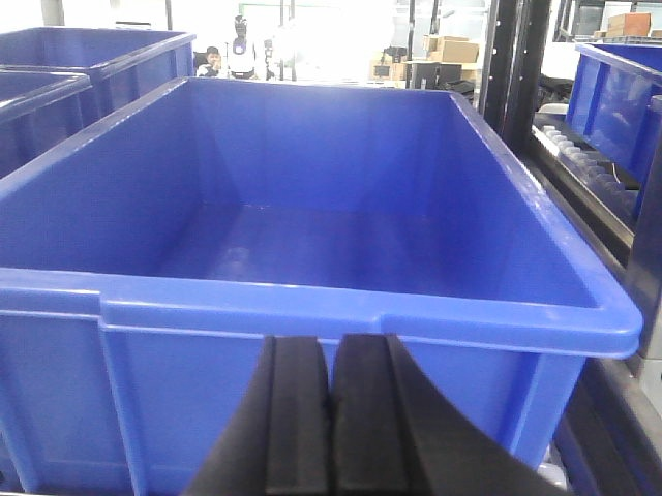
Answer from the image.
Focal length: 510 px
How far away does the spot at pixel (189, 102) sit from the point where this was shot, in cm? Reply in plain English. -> The distance from the camera to the spot at pixel (189, 102) is 64.4 centimeters.
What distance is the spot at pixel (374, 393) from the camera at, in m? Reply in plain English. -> The depth of the spot at pixel (374, 393) is 0.103 meters.
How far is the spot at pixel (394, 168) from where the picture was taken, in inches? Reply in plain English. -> The depth of the spot at pixel (394, 168) is 27.2 inches.
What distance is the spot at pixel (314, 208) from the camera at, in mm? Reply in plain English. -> From the viewpoint of this photo, the spot at pixel (314, 208) is 711 millimeters away.
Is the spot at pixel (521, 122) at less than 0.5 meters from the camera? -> No.
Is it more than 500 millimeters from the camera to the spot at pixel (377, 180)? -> Yes.
